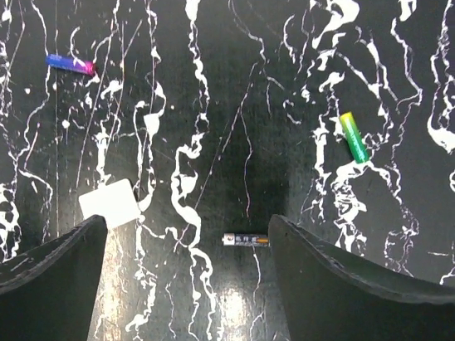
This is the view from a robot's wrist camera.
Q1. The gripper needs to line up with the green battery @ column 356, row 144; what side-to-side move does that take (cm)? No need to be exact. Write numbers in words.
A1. Right by fourteen centimetres

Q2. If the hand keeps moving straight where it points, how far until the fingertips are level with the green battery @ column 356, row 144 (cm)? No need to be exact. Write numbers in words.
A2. Eleven centimetres

